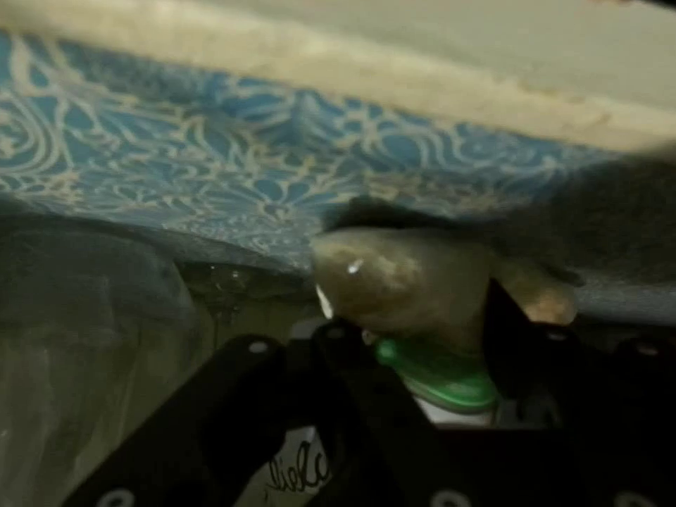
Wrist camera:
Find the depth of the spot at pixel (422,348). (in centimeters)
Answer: About 14.6 centimetres
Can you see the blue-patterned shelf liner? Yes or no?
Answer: Yes
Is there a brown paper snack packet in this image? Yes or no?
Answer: No
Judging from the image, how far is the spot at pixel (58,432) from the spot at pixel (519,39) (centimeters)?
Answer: About 17.0 centimetres
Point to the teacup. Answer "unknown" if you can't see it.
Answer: unknown
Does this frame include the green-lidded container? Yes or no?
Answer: Yes
